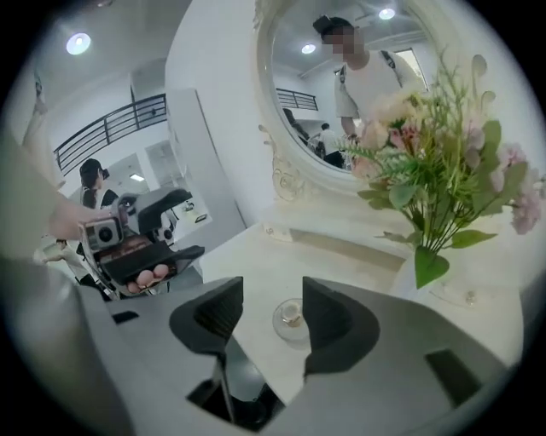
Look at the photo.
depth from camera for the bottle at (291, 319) 20.2 cm
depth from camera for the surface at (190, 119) 73.5 cm
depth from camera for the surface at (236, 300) 9.3 cm
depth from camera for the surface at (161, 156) 255.1 cm
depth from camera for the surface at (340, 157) 30.6 cm
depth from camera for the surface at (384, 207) 13.0 cm
